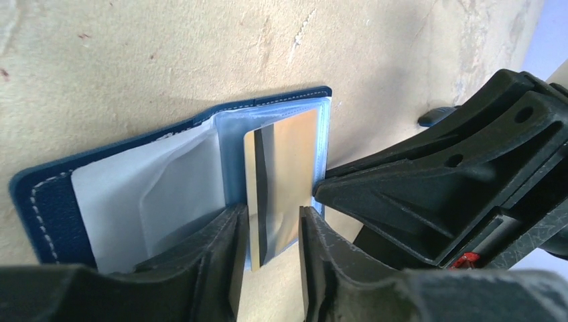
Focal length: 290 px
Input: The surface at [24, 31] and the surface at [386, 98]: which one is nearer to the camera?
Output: The surface at [24, 31].
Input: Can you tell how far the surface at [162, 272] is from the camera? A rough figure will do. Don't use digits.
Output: Sixty-six millimetres.
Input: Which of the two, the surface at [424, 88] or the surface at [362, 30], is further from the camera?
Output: The surface at [424, 88].
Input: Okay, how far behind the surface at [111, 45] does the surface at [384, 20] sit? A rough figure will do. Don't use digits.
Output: One hundred seven millimetres.
